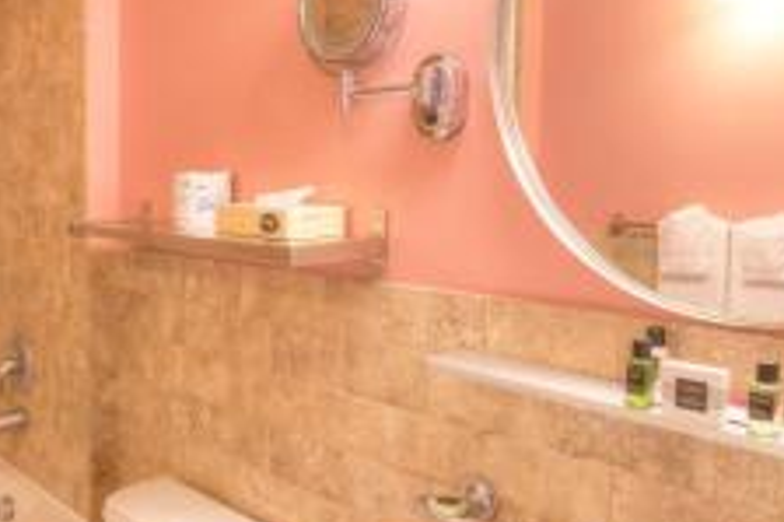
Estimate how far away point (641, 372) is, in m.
0.962
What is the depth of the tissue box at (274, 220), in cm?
140.4
